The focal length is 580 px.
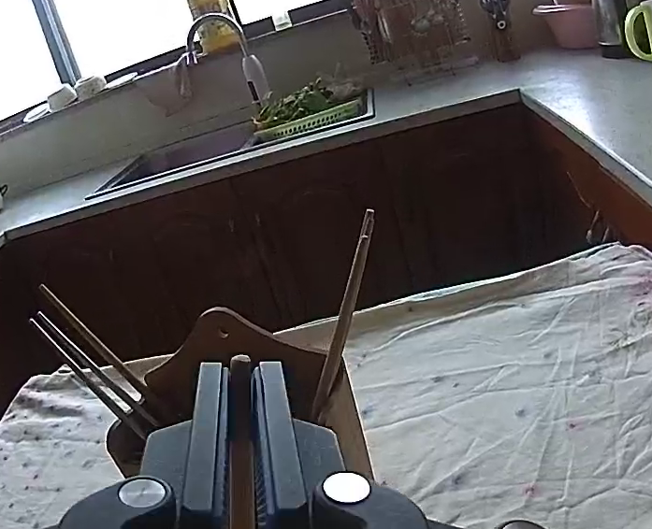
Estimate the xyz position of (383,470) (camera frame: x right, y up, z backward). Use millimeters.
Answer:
(50, -164, -440)

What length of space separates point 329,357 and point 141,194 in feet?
3.912

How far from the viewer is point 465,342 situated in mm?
559

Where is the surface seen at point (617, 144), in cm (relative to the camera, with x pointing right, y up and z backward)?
(43.4, 16.6, -75.8)

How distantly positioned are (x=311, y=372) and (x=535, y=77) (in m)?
1.176

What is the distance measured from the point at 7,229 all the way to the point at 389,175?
1.079 metres

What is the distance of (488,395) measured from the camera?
1.585 ft

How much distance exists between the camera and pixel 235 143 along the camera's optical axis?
171.3 cm

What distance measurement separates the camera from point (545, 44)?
158.3cm

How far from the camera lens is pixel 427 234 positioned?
138.9 centimetres

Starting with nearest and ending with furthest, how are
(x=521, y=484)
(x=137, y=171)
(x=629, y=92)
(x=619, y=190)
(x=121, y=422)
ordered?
(x=121, y=422)
(x=521, y=484)
(x=619, y=190)
(x=629, y=92)
(x=137, y=171)

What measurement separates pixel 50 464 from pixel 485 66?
1453 mm

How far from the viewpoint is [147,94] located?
1.813 m

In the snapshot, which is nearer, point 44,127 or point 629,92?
point 629,92

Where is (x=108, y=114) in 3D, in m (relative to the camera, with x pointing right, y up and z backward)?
(-0.753, 0.527, -1.872)

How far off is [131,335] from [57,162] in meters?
0.822

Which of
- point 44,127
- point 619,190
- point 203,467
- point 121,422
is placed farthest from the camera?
point 44,127

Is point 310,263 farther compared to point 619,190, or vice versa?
point 310,263

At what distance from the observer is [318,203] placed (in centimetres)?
137.3

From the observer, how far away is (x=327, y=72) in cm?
173.0

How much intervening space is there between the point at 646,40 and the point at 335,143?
728 mm

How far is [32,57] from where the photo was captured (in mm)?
1981

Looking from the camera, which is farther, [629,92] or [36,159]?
[36,159]
